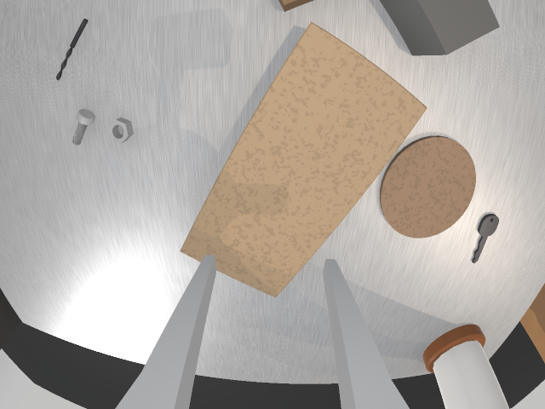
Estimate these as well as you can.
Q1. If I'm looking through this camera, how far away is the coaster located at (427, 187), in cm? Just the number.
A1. 18.9

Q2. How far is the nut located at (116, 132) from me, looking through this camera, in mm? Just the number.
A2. 182

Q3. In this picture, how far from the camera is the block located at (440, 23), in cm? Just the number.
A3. 10.3

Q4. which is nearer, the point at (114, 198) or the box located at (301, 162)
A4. box located at (301, 162)

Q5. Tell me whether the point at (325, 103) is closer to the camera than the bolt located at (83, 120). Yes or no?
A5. Yes.

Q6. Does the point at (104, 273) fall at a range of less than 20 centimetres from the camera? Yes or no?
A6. No.

